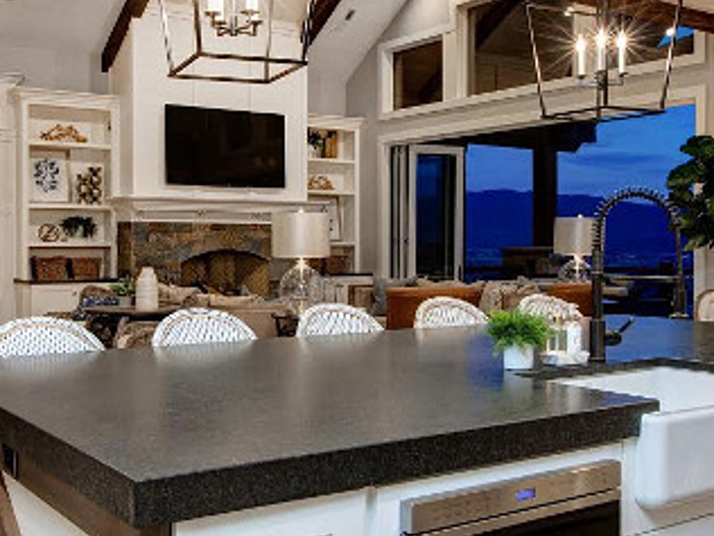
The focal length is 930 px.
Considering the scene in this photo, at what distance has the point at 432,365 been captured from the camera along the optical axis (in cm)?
250

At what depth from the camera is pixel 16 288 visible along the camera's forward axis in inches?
370

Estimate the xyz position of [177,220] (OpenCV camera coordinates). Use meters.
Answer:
(-1.92, -0.51, 9.97)

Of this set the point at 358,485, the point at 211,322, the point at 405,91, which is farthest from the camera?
the point at 405,91

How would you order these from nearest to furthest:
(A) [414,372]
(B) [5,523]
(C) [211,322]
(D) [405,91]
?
(B) [5,523], (A) [414,372], (C) [211,322], (D) [405,91]

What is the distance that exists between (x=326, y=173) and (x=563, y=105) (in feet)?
11.6

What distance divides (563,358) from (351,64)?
9631 mm

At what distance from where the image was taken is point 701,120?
813 cm

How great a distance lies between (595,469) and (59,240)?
8678mm

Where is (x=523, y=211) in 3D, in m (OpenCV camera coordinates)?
(2.74, -0.93, 15.51)

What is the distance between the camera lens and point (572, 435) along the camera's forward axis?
1788mm

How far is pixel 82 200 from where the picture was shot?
9919 mm

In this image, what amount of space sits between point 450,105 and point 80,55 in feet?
13.3

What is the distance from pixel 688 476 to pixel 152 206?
27.2 ft

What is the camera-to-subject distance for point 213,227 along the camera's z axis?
10.3 m

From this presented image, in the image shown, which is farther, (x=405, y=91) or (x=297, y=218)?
(x=405, y=91)

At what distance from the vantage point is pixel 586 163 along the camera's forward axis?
1530cm

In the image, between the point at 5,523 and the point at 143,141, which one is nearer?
the point at 5,523

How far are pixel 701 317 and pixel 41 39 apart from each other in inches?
288

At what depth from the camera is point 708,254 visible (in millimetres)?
8158

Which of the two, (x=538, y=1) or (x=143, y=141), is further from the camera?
(x=143, y=141)

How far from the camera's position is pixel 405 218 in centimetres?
1133

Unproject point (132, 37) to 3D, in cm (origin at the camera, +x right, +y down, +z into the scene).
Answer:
(-230, -236, 958)
